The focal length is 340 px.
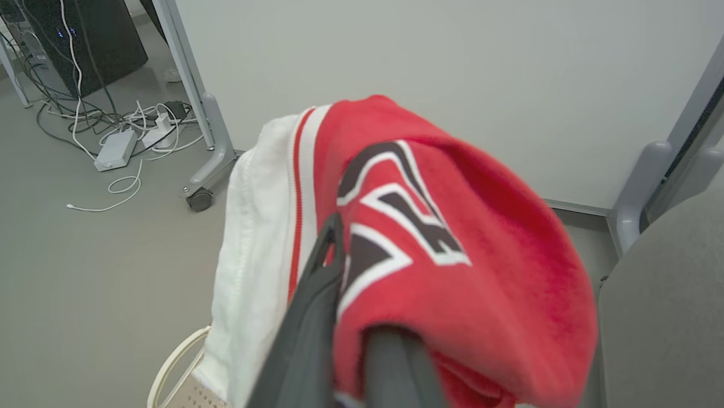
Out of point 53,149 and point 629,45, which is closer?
point 629,45

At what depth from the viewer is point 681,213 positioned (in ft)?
1.24

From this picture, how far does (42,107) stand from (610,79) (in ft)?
6.95

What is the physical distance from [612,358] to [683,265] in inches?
5.66

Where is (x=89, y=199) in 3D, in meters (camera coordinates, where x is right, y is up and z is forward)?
(-0.805, 0.014, 0.943)

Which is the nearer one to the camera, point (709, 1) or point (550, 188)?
point (709, 1)

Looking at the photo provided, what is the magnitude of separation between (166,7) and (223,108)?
0.25 m

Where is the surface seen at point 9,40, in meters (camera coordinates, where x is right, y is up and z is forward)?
(-1.569, 0.732, 1.357)

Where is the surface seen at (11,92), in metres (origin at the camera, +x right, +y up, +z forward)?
(-1.889, 0.604, 1.659)

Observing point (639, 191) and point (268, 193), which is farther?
point (639, 191)

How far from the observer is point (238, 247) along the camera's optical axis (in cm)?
14.9

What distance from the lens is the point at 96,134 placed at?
4.070 ft

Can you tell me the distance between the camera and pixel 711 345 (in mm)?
261

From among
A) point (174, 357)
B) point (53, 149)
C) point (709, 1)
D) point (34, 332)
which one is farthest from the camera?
point (53, 149)

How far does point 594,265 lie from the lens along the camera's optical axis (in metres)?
0.69

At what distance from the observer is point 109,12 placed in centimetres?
160.5

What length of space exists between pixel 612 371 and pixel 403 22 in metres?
0.60

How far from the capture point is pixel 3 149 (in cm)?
120.9

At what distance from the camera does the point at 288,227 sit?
0.425 ft

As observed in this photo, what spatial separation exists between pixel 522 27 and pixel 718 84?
0.30 meters

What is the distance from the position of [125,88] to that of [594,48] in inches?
75.58

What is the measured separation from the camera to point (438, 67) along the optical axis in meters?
0.62

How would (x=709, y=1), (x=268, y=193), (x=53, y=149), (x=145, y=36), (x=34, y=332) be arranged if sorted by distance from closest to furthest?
(x=268, y=193) < (x=709, y=1) < (x=34, y=332) < (x=53, y=149) < (x=145, y=36)
